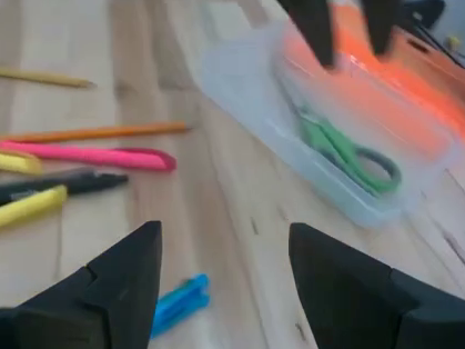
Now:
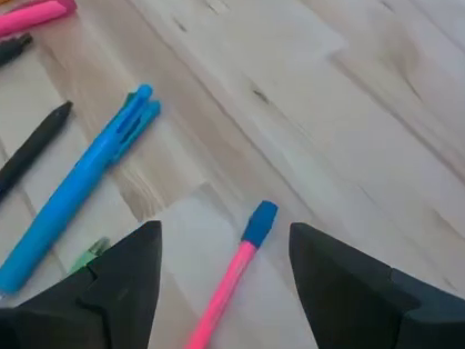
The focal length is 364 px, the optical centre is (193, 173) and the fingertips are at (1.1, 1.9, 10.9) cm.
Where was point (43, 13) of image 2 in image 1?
[144, 162]
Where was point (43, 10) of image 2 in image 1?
[145, 160]
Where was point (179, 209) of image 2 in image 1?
out of view
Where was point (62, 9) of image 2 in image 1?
[162, 165]
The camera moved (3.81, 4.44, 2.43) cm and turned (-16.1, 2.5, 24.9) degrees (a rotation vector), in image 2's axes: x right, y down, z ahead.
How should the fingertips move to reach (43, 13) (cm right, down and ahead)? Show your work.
Same point in image 1: (144, 162)
Lens distortion: small
Corrected for the turn = (144, 162) rotated by (16.1, -2.5, -24.9) degrees = (103, 86)
Parallax in y = 86 - 13 = 73 px
Pixels from centre = 86 - 173 = -87 px
Depth = (focal length * move down - pixels from centre * move ahead) / parallax = (364 * 4.44 - (-87) * 2.43) / 73 = (1616.16 - (-211.41)) / 73 = 1827.57 / 73 = 25.0 cm
Right of the camera = (x - centre x) * depth / focal length = (43 - 193) * 25.0 / 364 = -10.3 cm
Down from the camera = (y - centre y) * depth / focal length = (13 - 173) * 25.0 / 364 = -11.0 cm
Offset = (right, down, depth) - fingertips = (-10.3, -11.0, 25.0) - (1.1, 1.9, 10.9) = (-11.4, -12.9, 14.1) cm
Is that point where the fingertips would close? no
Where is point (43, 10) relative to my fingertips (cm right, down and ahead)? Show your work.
Same point in image 1: (145, 160)
Lens distortion: small
Corrected for the turn = (145, 160) rotated by (16.1, -2.5, -24.9) degrees = (103, 83)
Parallax in y = 83 - 10 = 73 px
Pixels from centre = 83 - 173 = -90 px
Depth = (focal length * move down - pixels from centre * move ahead) / parallax = (364 * 4.44 - (-90) * 2.43) / 73 = (1616.16 - (-218.7)) / 73 = 1834.86 / 73 = 25.1 cm
Right of the camera: about -10.5 cm
Down from the camera: about -11.4 cm
Offset = (right, down, depth) - fingertips = (-10.5, -11.4, 25.1) - (1.1, 1.9, 10.9) = (-11.6, -13.3, 14.2) cm
Is that point where the fingertips would close? no
